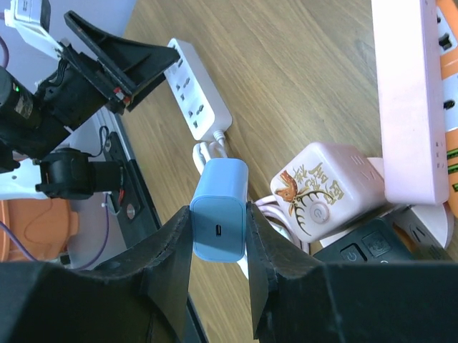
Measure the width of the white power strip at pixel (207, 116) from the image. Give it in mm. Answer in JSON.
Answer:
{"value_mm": 57}
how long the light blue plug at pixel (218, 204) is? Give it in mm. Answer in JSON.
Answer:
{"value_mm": 57}
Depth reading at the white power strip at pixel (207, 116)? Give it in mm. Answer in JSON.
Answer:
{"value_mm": 354}
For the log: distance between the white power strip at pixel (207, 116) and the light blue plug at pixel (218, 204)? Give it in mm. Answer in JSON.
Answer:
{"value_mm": 240}
